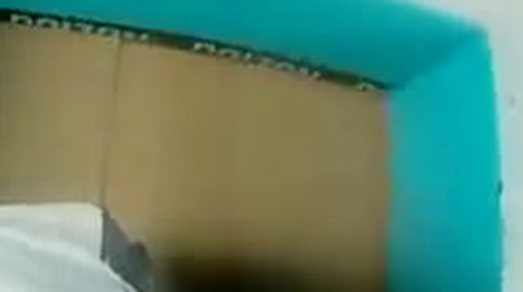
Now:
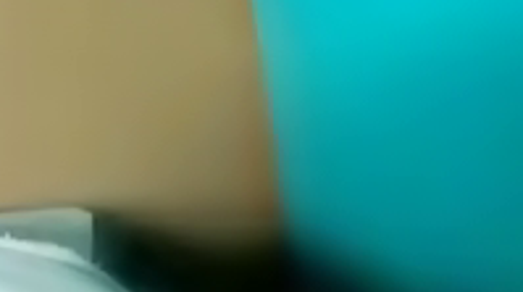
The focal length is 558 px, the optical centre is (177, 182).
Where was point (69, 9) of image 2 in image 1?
[310, 158]
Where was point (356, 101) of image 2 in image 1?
[426, 228]
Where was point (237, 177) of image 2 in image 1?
[367, 249]
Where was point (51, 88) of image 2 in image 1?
[299, 194]
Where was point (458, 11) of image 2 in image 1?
[467, 209]
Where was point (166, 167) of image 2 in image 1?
[340, 239]
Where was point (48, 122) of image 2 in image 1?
[296, 209]
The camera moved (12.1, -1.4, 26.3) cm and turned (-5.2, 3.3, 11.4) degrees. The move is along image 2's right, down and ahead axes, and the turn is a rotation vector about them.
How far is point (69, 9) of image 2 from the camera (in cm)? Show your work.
In image 1: (310, 158)
Lens distortion: too large to triangulate
Depth by eye ≈ 21.3 cm
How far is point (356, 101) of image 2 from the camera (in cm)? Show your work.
In image 1: (426, 228)
Lens distortion: too large to triangulate
Depth by eye ≈ 16.4 cm
